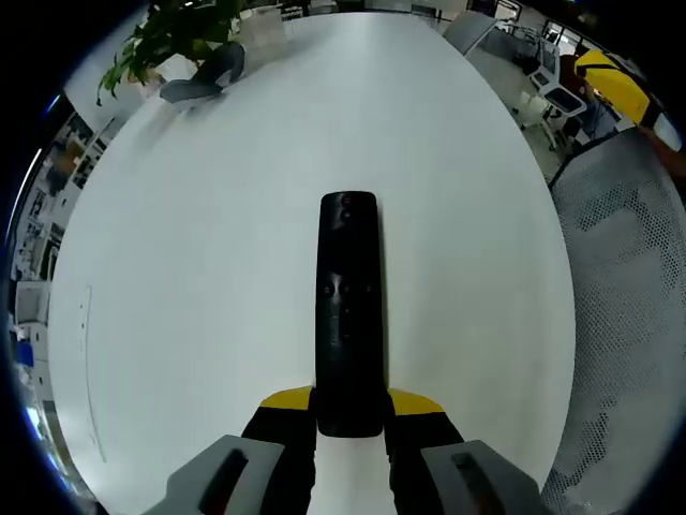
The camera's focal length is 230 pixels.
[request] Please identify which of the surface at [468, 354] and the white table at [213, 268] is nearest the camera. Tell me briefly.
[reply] Closer: the surface at [468, 354]
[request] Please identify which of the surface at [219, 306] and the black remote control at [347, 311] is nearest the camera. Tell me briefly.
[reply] Closer: the black remote control at [347, 311]
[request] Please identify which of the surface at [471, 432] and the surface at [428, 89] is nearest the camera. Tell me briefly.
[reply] Closer: the surface at [471, 432]
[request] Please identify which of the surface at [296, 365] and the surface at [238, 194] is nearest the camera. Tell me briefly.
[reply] Closer: the surface at [296, 365]
